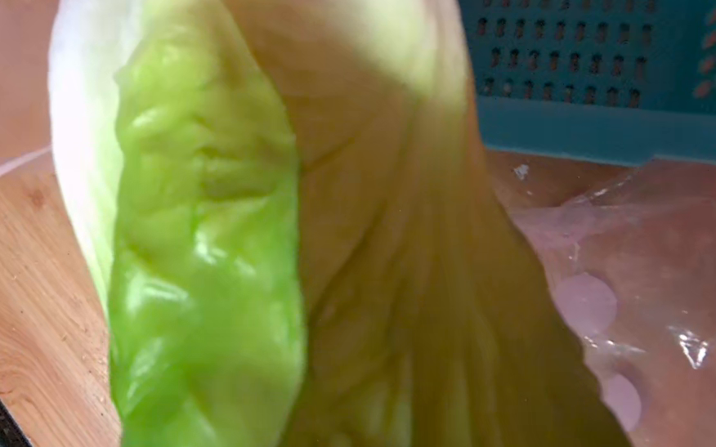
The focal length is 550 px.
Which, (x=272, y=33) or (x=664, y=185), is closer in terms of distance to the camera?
(x=272, y=33)

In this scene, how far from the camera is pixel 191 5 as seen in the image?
0.272 feet

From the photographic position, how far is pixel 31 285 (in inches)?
13.61

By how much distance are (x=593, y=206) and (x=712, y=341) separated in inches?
2.77

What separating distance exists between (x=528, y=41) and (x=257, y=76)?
26.4 cm

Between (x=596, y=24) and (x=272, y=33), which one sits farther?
(x=596, y=24)

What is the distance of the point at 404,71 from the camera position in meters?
0.097

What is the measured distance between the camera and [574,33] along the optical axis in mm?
316

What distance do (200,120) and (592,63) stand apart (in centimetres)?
28.0

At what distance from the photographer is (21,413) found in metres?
0.331

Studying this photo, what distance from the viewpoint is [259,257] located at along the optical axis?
0.241 ft

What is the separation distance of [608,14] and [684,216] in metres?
0.098

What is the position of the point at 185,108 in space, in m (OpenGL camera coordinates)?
(-0.025, 0.016, -0.077)

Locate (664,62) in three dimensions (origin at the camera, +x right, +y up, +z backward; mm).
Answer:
(137, 70, -306)

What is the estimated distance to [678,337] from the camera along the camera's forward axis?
0.946 feet

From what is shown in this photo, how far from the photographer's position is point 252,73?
82 mm

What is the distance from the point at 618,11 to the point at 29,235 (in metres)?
0.374

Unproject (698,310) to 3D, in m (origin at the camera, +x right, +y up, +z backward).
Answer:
(0.142, -0.036, -0.289)

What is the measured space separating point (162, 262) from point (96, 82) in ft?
0.127

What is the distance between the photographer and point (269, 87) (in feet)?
0.271
